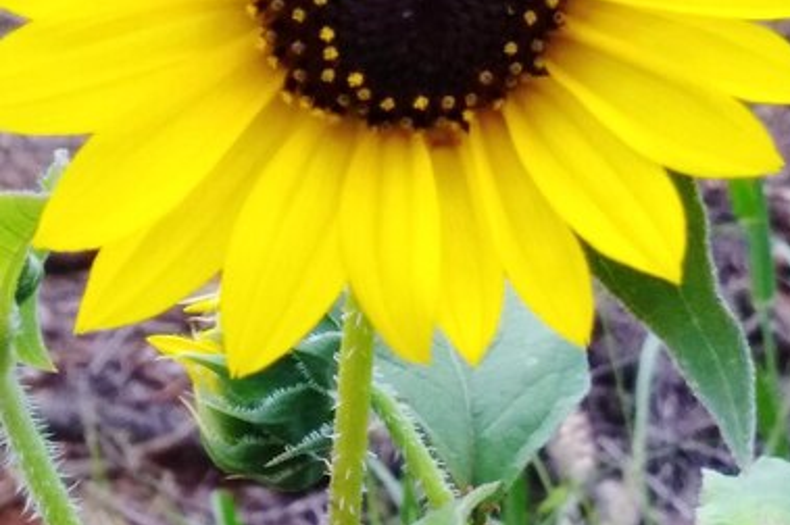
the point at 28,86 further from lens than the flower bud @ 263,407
No

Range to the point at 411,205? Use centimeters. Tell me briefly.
26.6 cm, roughly.

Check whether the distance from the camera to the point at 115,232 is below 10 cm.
No

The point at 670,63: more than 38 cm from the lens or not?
No

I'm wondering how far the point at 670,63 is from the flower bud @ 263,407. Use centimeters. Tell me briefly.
Looks like 6.9 cm.

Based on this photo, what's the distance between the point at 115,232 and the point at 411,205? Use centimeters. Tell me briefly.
approx 2.9 cm

